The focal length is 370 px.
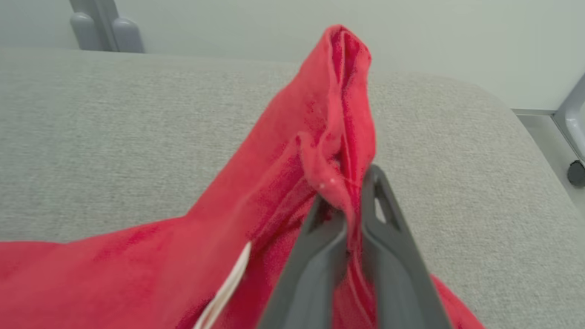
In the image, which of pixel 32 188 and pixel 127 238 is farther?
pixel 32 188

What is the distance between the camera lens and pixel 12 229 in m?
0.23

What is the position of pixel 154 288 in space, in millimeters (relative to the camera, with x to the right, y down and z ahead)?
(-70, 64, 200)

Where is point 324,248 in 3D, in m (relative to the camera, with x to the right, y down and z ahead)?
(0.007, 0.018, 0.077)

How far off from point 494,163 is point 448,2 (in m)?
0.42

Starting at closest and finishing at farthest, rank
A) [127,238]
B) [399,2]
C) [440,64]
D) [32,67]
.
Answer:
[127,238], [32,67], [399,2], [440,64]

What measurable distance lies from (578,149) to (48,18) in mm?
1097

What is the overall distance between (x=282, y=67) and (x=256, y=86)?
0.05m

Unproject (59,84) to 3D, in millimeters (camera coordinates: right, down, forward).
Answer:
(-198, -69, 334)

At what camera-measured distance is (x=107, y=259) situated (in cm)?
21.0

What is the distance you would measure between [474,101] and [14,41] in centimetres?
76.8

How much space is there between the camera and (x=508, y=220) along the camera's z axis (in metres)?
0.26

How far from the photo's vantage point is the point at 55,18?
2.149ft

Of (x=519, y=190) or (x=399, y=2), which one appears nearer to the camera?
(x=519, y=190)

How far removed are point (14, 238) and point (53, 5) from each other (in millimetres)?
560

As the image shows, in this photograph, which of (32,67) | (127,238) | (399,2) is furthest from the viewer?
(399,2)

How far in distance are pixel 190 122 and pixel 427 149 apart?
0.20 metres

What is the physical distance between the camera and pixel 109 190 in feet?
0.84

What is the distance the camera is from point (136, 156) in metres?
0.28

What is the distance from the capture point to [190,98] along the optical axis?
32.8cm

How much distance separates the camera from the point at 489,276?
23.1 centimetres

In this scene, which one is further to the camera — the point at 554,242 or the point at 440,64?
the point at 440,64

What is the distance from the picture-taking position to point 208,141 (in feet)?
0.95
